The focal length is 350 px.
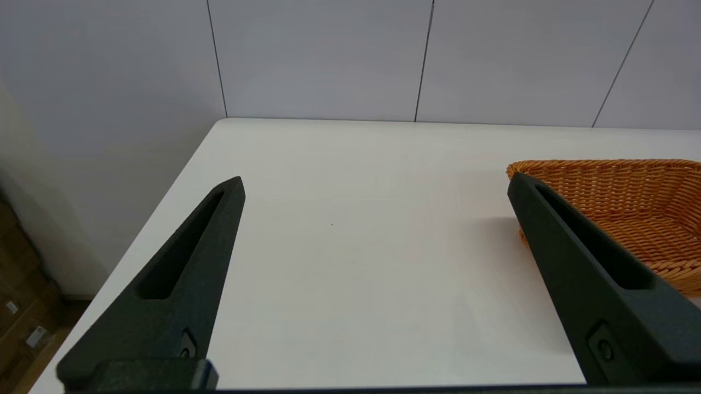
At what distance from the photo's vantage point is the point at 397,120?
748 millimetres

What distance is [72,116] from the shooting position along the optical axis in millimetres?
712

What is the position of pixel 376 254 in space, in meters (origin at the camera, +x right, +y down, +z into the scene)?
(0.025, 0.063, 0.427)

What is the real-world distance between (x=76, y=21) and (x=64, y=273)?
0.72m

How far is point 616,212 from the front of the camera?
0.50m

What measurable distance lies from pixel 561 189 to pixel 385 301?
0.29 metres

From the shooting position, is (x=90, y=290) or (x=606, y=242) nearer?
(x=606, y=242)

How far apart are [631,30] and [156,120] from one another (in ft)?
3.11

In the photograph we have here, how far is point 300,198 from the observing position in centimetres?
50.7

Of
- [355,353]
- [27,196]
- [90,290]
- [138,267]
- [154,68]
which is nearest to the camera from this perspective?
[355,353]

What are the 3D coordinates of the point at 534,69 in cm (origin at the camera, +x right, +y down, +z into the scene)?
(35.6, -26.4, 70.0)

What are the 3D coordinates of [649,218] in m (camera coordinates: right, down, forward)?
(0.420, 0.023, 0.500)

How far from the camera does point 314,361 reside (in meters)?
0.31

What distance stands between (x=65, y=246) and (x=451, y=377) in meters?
1.06

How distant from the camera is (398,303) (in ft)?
1.21

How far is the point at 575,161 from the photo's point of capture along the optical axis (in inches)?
18.27

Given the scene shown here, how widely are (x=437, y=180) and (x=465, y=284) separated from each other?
0.21m

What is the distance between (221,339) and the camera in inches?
12.72

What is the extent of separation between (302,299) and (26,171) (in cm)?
82.9

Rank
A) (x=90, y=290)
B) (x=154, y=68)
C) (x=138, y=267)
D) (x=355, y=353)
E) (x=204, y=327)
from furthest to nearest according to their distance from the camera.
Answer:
(x=90, y=290)
(x=154, y=68)
(x=138, y=267)
(x=355, y=353)
(x=204, y=327)

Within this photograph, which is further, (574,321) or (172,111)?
(172,111)

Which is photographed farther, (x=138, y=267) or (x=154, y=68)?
(x=154, y=68)

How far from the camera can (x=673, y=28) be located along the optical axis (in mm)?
667
